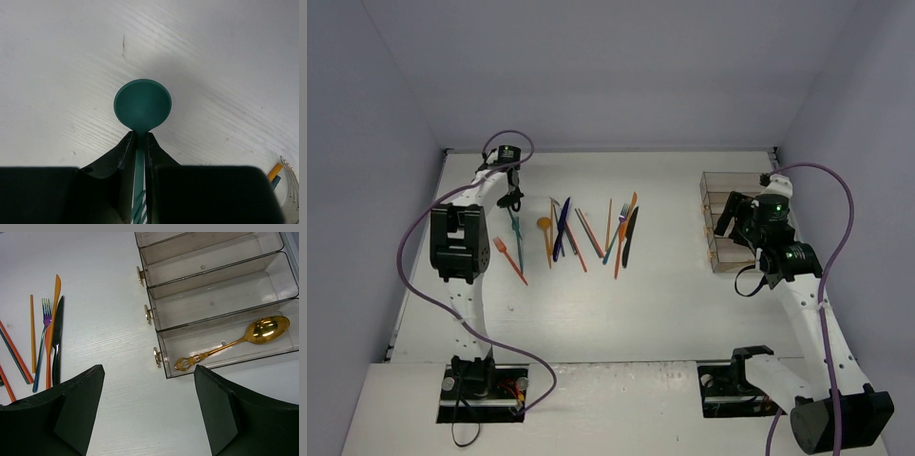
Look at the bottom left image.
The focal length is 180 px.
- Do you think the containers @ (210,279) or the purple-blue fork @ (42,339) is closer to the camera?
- The containers
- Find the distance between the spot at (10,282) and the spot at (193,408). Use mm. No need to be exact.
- 520mm
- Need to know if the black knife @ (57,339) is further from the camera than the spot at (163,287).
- Yes
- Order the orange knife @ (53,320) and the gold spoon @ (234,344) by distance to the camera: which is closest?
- The gold spoon
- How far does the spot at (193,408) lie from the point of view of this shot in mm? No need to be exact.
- 335mm
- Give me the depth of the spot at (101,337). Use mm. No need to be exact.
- 388mm
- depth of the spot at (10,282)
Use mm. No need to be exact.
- 454mm
